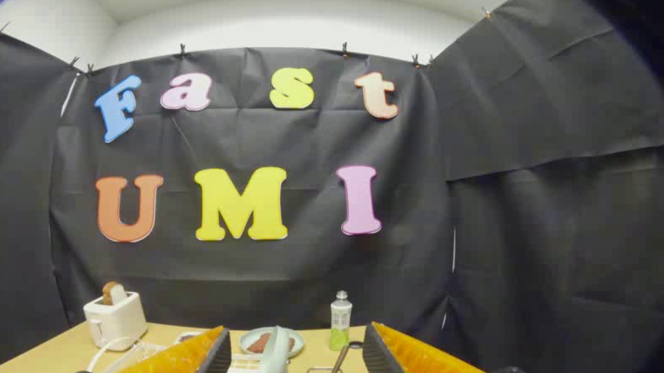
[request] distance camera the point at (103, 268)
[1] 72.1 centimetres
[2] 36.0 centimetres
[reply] [1]
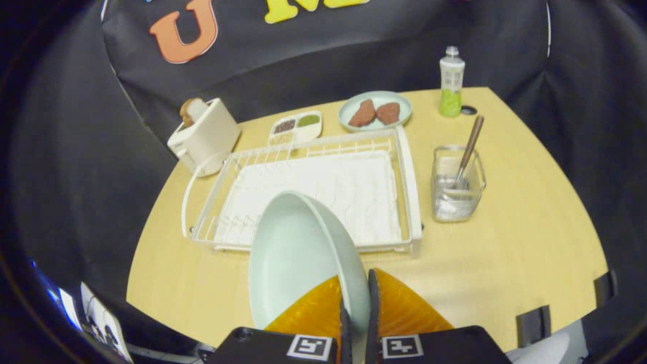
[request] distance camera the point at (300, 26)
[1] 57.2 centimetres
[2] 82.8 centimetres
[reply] [1]
